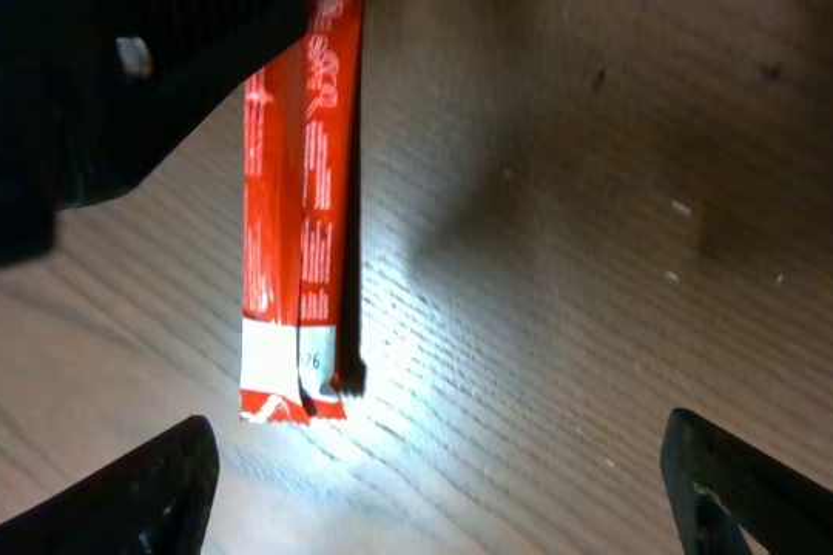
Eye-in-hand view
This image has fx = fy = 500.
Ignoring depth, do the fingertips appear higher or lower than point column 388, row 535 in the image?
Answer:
Higher
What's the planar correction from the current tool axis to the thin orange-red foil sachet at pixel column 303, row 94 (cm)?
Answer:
Left: 3.4 cm / up: 6.0 cm
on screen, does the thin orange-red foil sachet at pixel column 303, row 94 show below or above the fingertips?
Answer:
Above
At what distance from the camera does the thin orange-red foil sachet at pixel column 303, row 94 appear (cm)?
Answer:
13.2 cm
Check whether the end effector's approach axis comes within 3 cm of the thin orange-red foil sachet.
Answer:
Nope
